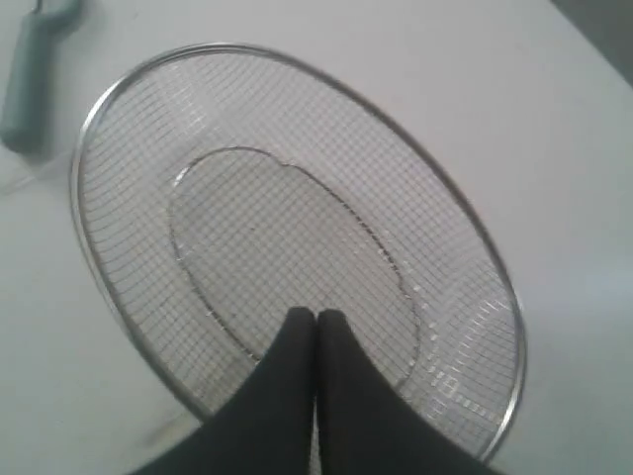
How far to the side of the end effector does the peeler handle lie?
=> 18.8cm left
What's the forward offset of the peeler handle from the fingertips along the tool axis?
=> 23.6cm
Up or down, and how much, to bring the fingers in line with the peeler handle in the wrist camera picture?
=> 3.7cm up
